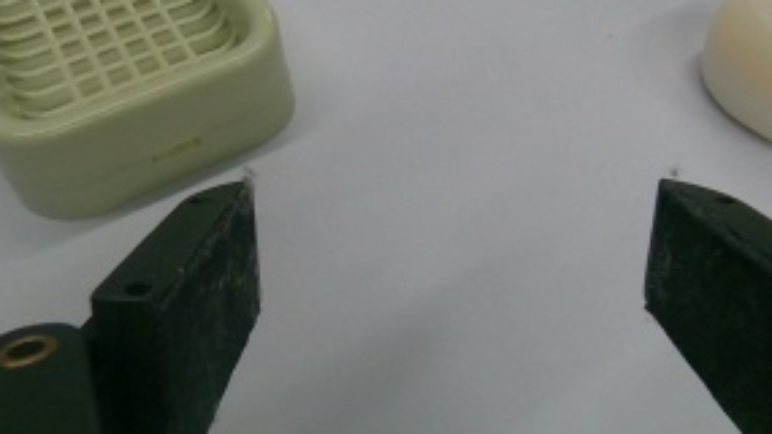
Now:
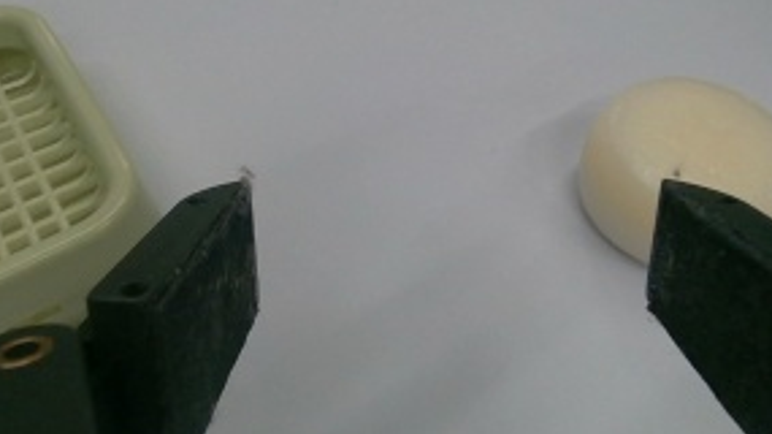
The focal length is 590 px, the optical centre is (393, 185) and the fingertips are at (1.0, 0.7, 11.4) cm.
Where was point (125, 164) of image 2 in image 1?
[265, 7]
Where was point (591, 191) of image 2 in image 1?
[718, 73]
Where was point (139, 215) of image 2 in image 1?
[273, 61]
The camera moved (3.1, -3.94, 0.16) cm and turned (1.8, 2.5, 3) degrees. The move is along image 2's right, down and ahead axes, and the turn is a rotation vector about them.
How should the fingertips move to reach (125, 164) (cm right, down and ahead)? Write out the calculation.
In image 1: (265, 7)
Lens distortion: small
With the camera's turn undone = (265, 7) rotated by (-1.8, -2.5, -3) degrees = (230, 33)
Disparity in y = 33 - 164 = -131 px
Pixels from centre = 33 - 185 = -152 px
Depth = (focal length * move down - pixels from centre * move ahead) / disparity = (590 * (-3.94) - (-152) * 0.16) / (-131) = (-2324.6 - (-24.32)) / (-131) = -2300.28 / (-131) = 17.6 cm
Right of the camera = (x - centre x) * depth / focal length = (125 - 393) * 17.6 / 590 = -8.0 cm
Down from the camera = (y - centre y) * depth / focal length = (164 - 185) * 17.6 / 590 = -0.6 cm
From the fingertips = (right, down, depth) - fingertips = (-8.0, -0.6, 17.6) - (1.0, 0.7, 11.4) = (-9.0, -1.3, 6.2) cm
Is that point where the fingertips would close? no
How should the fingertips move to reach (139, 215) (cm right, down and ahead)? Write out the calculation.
In image 1: (273, 61)
Lens distortion: small
With the camera's turn undone = (273, 61) rotated by (-1.8, -2.5, -3) degrees = (241, 86)
Disparity in y = 86 - 215 = -129 px
Pixels from centre = 86 - 185 = -99 px
Depth = (focal length * move down - pixels from centre * move ahead) / disparity = (590 * (-3.94) - (-99) * 0.16) / (-129) = (-2324.6 - (-15.84)) / (-129) = -2308.76 / (-129) = 17.9 cm
Right of the camera = (x - centre x) * depth / focal length = (139 - 393) * 17.9 / 590 = -7.7 cm
Down from the camera = (y - centre y) * depth / focal length = (215 - 185) * 17.9 / 590 = 0.9 cm
From the fingertips = (right, down, depth) - fingertips = (-7.7, 0.9, 17.9) - (1.0, 0.7, 11.4) = (-8.7, 0.2, 6.5) cm
Is that point where the fingertips would close? no
